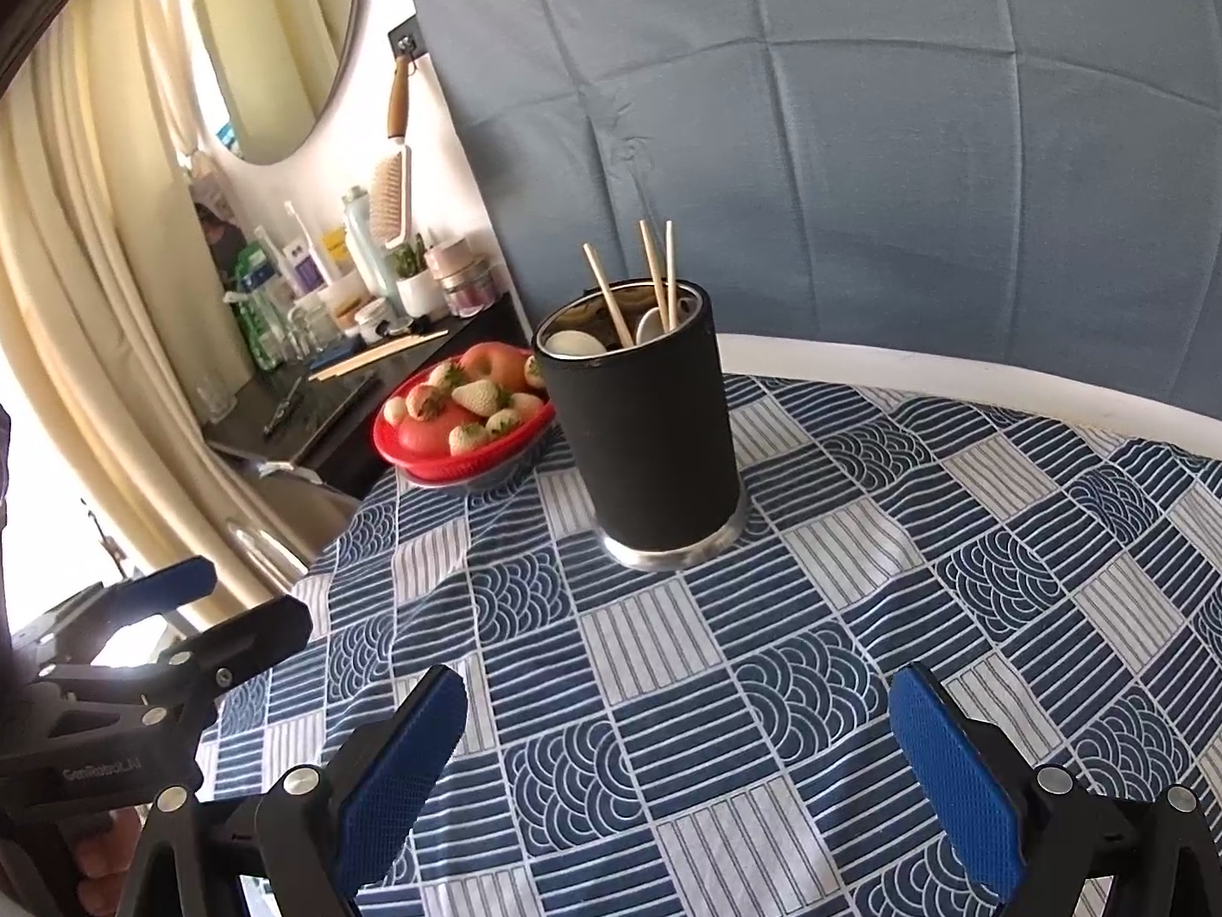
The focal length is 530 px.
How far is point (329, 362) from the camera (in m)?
0.634
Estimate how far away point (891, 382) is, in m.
0.461
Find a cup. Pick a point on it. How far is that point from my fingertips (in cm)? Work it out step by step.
Where the fingertips would meet: at (675, 667), depth: about 12.9 cm
Cup: at (645, 415), depth: about 28.1 cm
Forward = object depth - fingertip depth = 28.1 - 12.9 = 15.2 cm
Right of the fingertips: about -1.5 cm
Down from the fingertips: about -9.3 cm
Straight-line distance = sqrt(forward^2 + right^2 + down^2) = sqrt(15.2^2 + (-1.5)^2 + (-9.3)^2) = 17.9 cm
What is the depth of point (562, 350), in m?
0.297
